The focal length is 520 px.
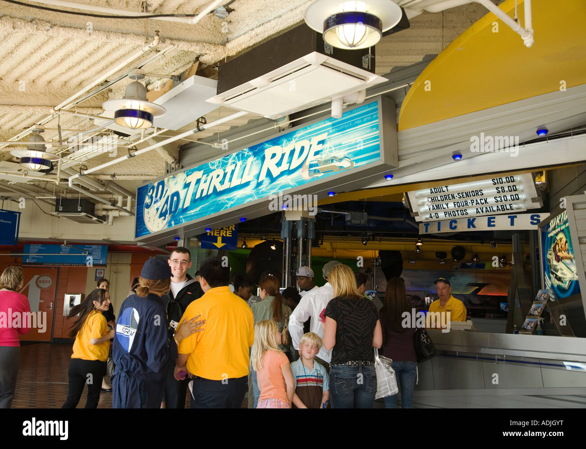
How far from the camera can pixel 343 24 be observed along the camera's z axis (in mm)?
3033

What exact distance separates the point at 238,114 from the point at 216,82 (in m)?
0.97

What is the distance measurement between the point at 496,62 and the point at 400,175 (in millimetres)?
1986

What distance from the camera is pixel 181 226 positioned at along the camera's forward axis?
27.6ft

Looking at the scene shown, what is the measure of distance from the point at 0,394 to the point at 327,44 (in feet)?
13.2

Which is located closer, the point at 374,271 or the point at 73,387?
the point at 73,387

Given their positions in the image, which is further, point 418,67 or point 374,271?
point 374,271

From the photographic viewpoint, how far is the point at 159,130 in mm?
7336

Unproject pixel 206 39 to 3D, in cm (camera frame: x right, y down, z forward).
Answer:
(-80, -170, 481)

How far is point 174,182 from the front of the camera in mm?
8734

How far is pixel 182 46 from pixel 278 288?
8.19ft

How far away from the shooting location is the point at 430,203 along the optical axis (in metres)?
7.35

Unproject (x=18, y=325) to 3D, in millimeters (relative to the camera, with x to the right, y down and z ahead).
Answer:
(-2423, 894, 4625)

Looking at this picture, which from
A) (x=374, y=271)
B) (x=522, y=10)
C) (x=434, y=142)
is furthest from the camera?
(x=374, y=271)

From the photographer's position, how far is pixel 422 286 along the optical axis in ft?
56.8

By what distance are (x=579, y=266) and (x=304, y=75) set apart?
9.04 feet

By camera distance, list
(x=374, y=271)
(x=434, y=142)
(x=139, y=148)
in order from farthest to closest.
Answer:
1. (x=374, y=271)
2. (x=139, y=148)
3. (x=434, y=142)

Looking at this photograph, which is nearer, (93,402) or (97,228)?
(93,402)

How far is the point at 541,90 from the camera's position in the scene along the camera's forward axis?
14.9 ft

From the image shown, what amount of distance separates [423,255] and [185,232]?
10101 mm

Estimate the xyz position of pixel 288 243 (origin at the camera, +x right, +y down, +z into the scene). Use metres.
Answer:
(-0.07, 0.31, 8.63)

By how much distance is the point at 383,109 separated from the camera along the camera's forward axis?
218 inches

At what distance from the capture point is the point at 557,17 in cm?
346
